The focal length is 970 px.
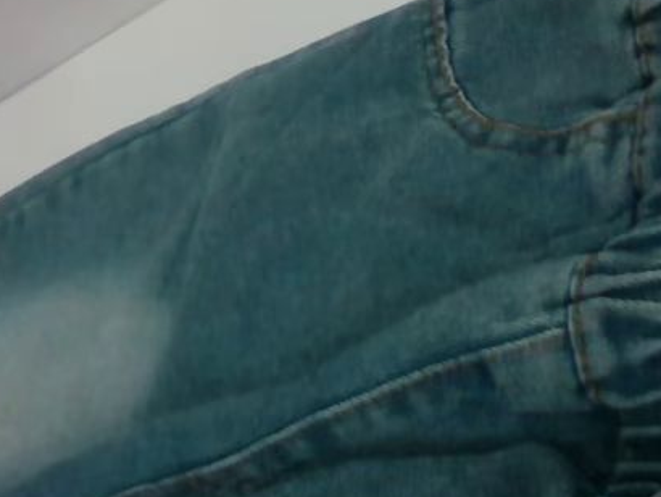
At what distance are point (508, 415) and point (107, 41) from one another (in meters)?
0.354

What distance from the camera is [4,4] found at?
50.1 cm

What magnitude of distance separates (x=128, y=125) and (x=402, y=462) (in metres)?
0.264

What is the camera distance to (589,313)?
9.38 inches

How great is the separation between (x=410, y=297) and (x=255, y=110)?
0.127m

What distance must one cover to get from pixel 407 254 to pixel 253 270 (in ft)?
0.237

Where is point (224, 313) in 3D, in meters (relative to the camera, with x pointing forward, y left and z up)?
(0.362, 0.039, -0.024)

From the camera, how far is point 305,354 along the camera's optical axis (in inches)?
12.77

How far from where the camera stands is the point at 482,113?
0.310 meters

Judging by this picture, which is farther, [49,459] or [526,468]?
[49,459]

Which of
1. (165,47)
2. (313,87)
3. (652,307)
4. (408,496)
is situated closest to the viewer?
(652,307)

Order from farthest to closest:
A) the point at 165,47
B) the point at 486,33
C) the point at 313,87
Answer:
the point at 165,47 → the point at 313,87 → the point at 486,33

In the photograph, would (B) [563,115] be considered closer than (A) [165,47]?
Yes

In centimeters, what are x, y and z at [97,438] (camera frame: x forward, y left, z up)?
(38.3, 9.1, -7.4)

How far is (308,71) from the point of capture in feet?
1.242

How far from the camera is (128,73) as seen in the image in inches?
19.59

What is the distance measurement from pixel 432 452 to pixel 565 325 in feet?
0.174

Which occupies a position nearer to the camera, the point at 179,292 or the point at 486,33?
the point at 486,33

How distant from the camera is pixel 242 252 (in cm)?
36.9

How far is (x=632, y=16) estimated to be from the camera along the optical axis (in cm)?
27.5

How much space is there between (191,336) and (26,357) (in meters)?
0.114

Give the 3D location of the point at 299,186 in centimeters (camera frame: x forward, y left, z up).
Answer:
(35.9, 1.1, 2.3)

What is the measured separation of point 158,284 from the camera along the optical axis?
1.306 feet
